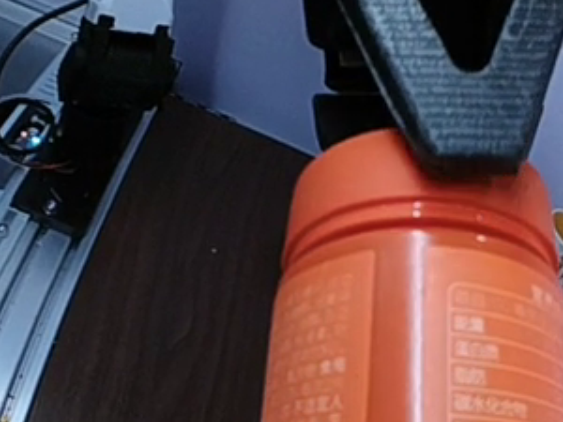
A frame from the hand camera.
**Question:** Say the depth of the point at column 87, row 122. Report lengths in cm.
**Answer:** 53.9 cm.

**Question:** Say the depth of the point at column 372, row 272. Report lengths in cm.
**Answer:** 8.8 cm.

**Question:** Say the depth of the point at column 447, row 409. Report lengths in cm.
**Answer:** 7.5 cm.

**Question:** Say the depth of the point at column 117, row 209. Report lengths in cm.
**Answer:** 56.0 cm.

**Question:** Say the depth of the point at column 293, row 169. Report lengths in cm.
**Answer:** 71.5 cm.

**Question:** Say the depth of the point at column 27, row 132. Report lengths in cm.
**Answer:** 57.4 cm.

